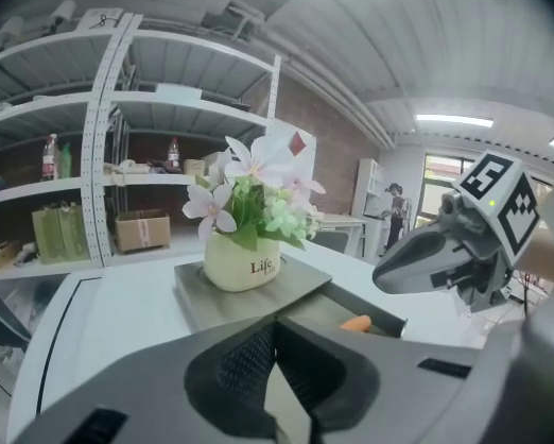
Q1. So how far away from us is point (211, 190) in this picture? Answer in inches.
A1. About 6.9 in from the camera.

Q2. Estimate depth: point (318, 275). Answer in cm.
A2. Approximately 28.7 cm.

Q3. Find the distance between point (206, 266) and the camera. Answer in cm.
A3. Around 21.9 cm.

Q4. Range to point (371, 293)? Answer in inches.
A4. Its depth is about 12.7 in.

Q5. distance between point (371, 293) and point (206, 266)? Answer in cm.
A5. It's about 35.9 cm.

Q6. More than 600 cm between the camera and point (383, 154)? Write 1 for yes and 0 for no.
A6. 0

